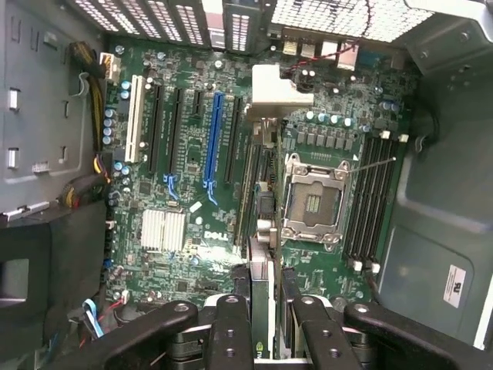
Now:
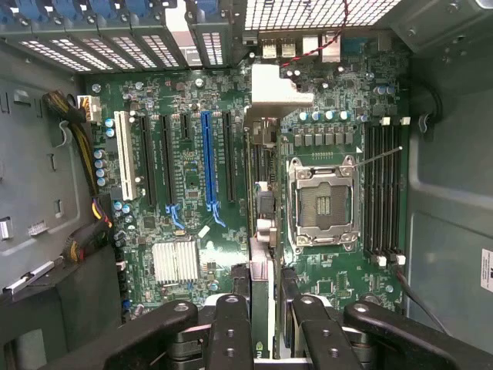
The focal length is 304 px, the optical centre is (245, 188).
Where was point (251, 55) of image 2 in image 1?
[272, 48]
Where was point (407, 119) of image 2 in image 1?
[406, 136]
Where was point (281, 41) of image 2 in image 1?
[303, 40]
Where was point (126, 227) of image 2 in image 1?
[122, 189]
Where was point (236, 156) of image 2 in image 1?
[239, 141]
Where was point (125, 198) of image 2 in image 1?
[126, 159]
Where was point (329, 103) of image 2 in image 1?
[336, 108]
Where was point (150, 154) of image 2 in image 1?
[159, 123]
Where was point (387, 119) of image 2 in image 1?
[387, 133]
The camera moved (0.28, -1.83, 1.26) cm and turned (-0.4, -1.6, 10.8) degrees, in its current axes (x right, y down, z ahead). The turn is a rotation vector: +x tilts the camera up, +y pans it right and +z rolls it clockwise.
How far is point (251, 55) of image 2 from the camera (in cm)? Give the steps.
In image 1: (272, 48)
Lens distortion: small
Without the rotation = (272, 48) rotated by (0.4, 1.6, -10.8) degrees = (254, 42)
Parallax in y = 42 - 55 = -13 px
Pixels from centre = 42 - 188 = -146 px
Depth = (focal length * move down - pixels from centre * move ahead) / parallax = (304 * (-1.83) - (-146) * 1.26) / (-13) = (-556.32 - (-183.96)) / (-13) = -372.36 / (-13) = 28.6 cm
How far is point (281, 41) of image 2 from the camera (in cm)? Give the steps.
In image 1: (303, 40)
Lens distortion: small
Without the rotation = (303, 40) rotated by (0.4, 1.6, -10.8) degrees = (283, 28)
Parallax in y = 28 - 41 = -13 px
Pixels from centre = 28 - 188 = -160 px
Depth = (focal length * move down - pixels from centre * move ahead) / parallax = (304 * (-1.83) - (-160) * 1.26) / (-13) = (-556.32 - (-201.6)) / (-13) = -354.72 / (-13) = 27.3 cm
